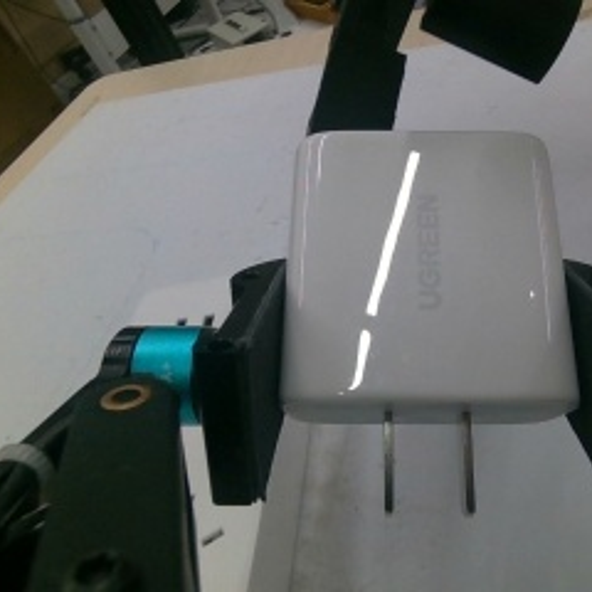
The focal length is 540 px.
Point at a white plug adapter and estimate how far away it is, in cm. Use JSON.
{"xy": [427, 336], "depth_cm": 7.7}
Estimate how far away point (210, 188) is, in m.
0.37
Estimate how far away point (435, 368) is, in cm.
7.6
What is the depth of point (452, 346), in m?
0.08
